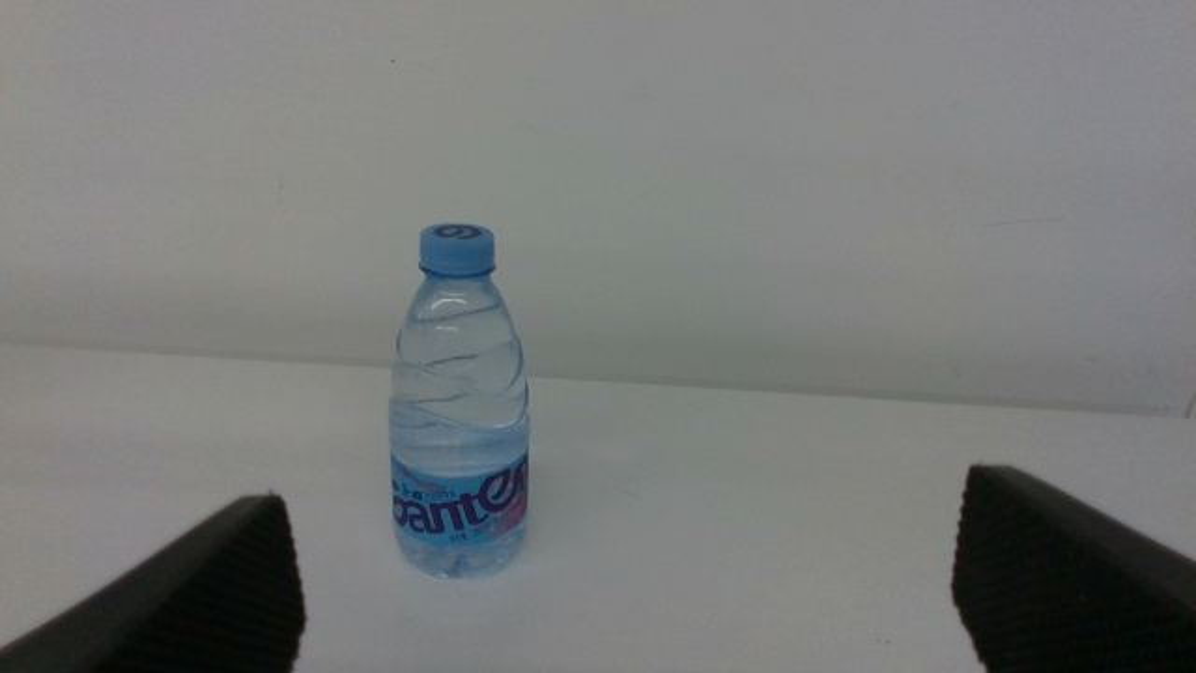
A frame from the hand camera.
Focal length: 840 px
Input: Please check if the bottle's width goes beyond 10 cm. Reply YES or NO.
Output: NO
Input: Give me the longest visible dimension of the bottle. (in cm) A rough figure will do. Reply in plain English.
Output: Roughly 16 cm.
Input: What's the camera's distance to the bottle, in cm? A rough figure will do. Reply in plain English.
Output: 36 cm from the camera.
